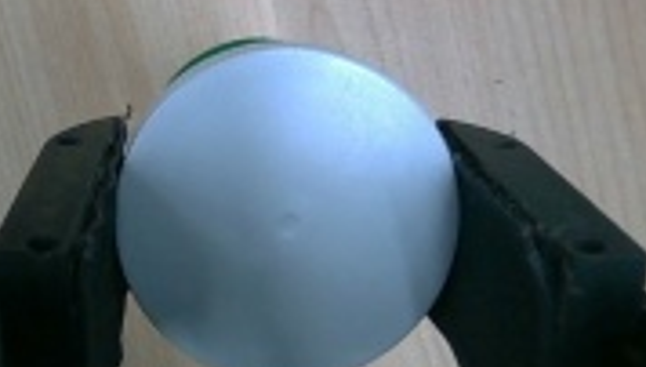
Point to the round silver-capped container, then give the depth in centimetres. If something is missing from the image, reply 'missing'. (x=284, y=216), 8.6 centimetres
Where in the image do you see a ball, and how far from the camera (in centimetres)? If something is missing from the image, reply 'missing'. missing
